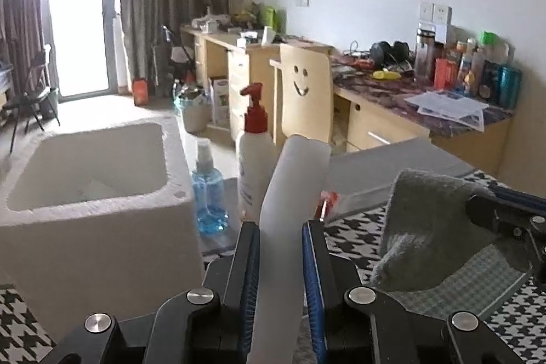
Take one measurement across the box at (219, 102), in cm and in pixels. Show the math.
Physical span ≈ 37.9 cm
Edges: (219, 78), (220, 126)
Span in the image = sqrt((220 - 219)^2 + (126 - 78)^2) = 48 px
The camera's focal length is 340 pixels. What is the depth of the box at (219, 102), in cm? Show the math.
Depth = focal length * physical span / span in the image = 340 * 37.9 / 48 = 268.5 cm
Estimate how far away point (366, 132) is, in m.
1.068
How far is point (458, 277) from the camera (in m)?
0.355
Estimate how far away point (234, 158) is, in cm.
226.2
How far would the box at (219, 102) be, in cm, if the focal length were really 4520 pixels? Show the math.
Depth = focal length * physical span / span in the image = 4520 * 37.9 / 48 = 3568.9 cm
